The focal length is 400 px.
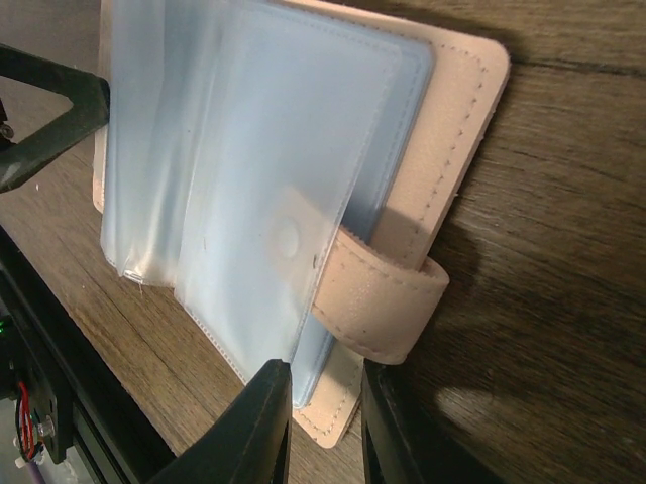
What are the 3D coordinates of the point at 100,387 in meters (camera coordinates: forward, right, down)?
(0.248, -0.140, 0.093)

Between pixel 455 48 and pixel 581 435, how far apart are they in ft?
0.237

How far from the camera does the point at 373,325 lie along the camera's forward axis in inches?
3.13

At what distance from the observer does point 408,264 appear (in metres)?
0.080

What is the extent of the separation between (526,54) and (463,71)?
0.011m

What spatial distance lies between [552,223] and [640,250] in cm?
1.3

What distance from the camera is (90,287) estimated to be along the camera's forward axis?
0.222 m

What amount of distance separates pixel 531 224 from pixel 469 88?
1.05 inches

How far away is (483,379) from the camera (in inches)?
3.15

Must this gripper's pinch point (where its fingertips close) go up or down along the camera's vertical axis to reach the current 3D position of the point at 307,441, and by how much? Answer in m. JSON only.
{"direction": "down", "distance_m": 0.026}

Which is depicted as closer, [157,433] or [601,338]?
[601,338]

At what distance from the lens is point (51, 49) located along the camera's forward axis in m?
0.214

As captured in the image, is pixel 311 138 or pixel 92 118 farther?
pixel 92 118

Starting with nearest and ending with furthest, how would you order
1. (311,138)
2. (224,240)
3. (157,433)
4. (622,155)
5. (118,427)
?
(622,155)
(311,138)
(224,240)
(157,433)
(118,427)

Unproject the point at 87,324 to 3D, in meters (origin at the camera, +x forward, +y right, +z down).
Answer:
(0.233, -0.140, 0.049)

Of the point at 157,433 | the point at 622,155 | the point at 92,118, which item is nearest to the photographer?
the point at 622,155

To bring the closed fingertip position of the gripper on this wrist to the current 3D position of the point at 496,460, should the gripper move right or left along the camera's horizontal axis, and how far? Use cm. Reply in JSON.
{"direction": "right", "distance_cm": 3.5}

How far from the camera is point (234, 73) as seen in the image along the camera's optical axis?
102 millimetres

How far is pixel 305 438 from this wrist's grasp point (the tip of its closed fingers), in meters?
0.034

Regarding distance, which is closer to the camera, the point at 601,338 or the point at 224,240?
the point at 601,338

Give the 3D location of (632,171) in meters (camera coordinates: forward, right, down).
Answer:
(0.060, 0.048, -0.011)

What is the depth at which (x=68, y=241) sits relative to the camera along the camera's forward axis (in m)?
0.236

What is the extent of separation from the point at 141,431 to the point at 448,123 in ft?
0.749

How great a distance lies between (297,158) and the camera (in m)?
0.090

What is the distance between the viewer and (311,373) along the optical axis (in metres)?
0.101

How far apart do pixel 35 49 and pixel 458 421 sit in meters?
0.288

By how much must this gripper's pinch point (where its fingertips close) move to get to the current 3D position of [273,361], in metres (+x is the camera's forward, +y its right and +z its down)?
(-0.005, -0.013, -0.007)
